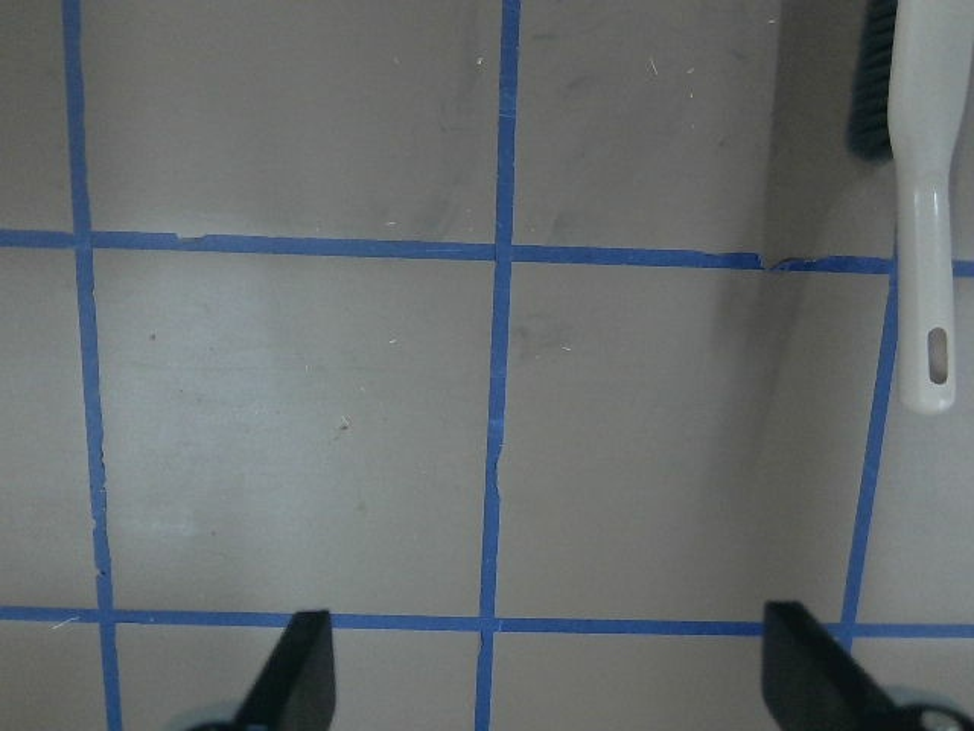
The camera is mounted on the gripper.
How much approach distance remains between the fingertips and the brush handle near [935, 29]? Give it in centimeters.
20.9
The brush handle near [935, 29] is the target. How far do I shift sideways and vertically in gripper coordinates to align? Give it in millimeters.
right 205, up 204
